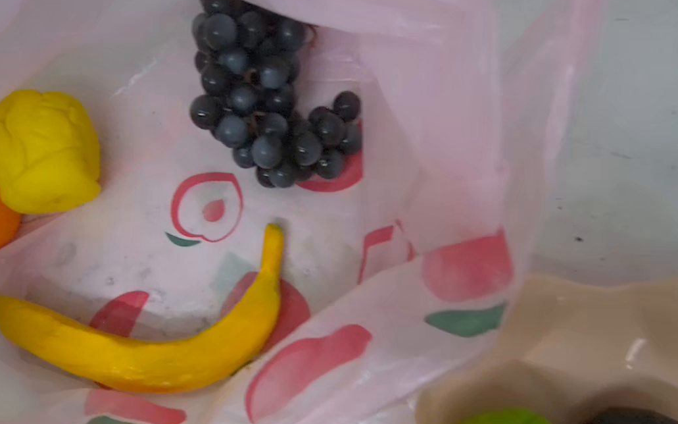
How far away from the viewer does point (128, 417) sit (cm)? about 21.5 centimetres
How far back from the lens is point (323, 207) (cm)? about 28.4 centimetres
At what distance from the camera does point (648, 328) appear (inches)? about 9.1 inches
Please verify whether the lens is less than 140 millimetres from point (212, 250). nope
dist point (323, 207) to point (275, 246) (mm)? about 39 millimetres
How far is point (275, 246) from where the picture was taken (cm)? about 27.0 centimetres
